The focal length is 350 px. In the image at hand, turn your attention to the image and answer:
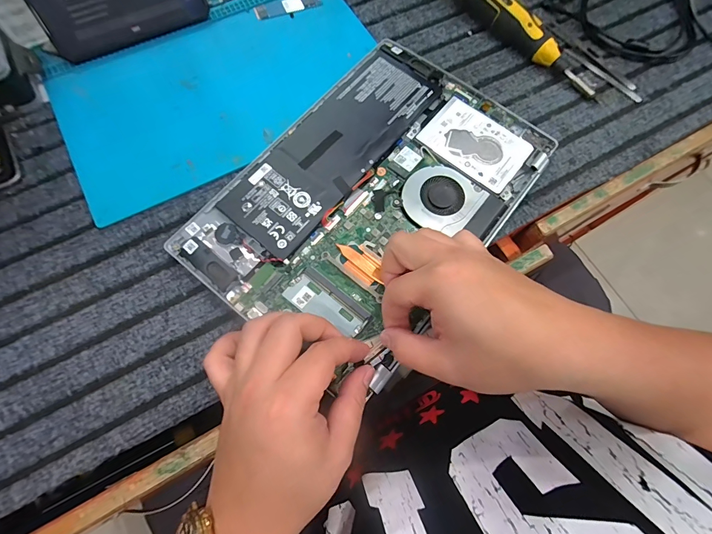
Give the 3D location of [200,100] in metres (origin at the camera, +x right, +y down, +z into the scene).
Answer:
(-0.164, -0.176, 0.368)

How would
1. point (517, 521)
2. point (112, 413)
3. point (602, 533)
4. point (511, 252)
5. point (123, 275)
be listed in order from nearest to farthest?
point (602, 533), point (517, 521), point (112, 413), point (123, 275), point (511, 252)

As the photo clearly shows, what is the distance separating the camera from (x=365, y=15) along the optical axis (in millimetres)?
418

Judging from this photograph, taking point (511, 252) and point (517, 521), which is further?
point (511, 252)

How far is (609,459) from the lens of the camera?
241mm

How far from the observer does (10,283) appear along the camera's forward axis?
30.3 centimetres

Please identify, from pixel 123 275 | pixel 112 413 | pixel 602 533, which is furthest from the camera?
pixel 123 275

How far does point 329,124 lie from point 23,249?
0.996 ft

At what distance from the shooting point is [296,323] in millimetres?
241

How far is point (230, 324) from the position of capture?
30.0 cm

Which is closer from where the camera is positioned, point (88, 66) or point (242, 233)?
point (242, 233)

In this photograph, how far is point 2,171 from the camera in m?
0.32

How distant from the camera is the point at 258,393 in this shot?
8.32 inches

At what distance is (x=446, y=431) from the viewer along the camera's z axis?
33.3 centimetres

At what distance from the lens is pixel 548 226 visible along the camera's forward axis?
1.126 feet

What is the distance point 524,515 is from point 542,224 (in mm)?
246

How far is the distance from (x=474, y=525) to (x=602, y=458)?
10.2 cm

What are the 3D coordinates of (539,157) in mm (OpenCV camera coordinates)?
(182, -109, 346)

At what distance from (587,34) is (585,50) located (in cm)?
2.4

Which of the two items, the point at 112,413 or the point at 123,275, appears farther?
the point at 123,275

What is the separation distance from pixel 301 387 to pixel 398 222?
0.573 feet

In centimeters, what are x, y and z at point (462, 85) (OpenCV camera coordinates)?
(11.3, -19.3, 37.1)

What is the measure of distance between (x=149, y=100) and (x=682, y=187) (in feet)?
5.13
